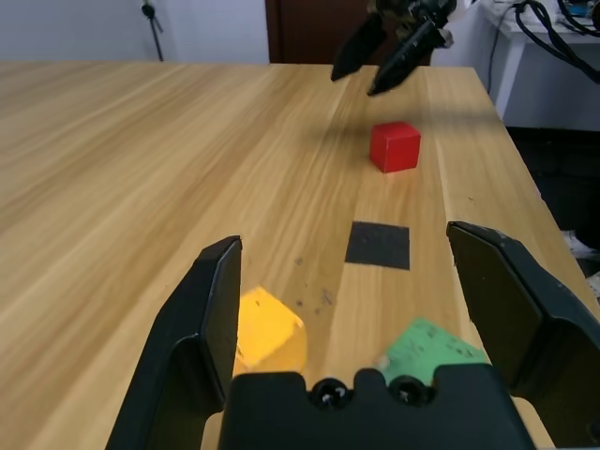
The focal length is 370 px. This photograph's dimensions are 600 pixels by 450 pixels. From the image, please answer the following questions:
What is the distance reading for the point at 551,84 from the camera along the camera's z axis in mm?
1856

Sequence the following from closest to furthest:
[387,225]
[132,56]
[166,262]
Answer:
1. [166,262]
2. [387,225]
3. [132,56]

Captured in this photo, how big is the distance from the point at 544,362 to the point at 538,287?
1.6 cm

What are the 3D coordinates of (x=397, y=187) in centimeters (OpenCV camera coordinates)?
(9.6, -3.9, 36.8)

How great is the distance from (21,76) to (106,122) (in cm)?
37.0

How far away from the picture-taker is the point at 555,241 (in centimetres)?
29.4

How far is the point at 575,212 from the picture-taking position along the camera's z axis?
1495 mm

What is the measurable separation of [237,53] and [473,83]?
173.4cm

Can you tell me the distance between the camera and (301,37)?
2041 millimetres

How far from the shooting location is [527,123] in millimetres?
1977

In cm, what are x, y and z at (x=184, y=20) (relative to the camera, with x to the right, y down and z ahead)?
(-63.5, -112.2, 199.4)

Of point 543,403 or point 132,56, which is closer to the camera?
point 543,403

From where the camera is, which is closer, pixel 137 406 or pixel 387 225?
pixel 137 406

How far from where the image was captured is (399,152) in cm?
38.1

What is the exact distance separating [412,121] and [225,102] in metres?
0.284

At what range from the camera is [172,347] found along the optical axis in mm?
73

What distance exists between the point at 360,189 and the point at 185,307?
300 millimetres

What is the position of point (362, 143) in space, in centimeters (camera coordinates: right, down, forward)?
(7.5, -10.0, 44.7)

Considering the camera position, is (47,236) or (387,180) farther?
(387,180)

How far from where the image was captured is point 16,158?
0.433 metres

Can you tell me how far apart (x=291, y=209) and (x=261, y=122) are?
0.699 ft

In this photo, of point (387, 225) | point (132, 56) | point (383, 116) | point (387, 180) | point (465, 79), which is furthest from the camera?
point (132, 56)

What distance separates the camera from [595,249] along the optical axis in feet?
4.172
